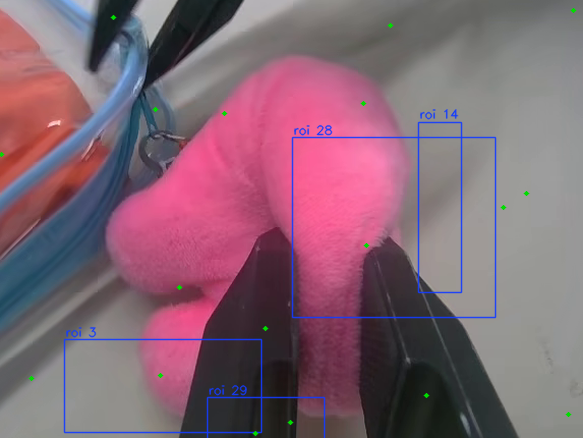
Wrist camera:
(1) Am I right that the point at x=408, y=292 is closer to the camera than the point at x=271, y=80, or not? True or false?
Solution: true
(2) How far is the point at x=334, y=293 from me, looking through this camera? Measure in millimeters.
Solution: 74
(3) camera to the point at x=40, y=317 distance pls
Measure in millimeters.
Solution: 146
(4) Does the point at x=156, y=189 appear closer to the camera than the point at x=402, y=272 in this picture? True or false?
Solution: false
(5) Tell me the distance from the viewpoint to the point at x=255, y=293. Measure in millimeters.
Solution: 66
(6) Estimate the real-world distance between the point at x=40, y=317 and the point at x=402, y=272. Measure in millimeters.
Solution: 137
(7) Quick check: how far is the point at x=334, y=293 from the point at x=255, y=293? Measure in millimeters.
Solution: 16
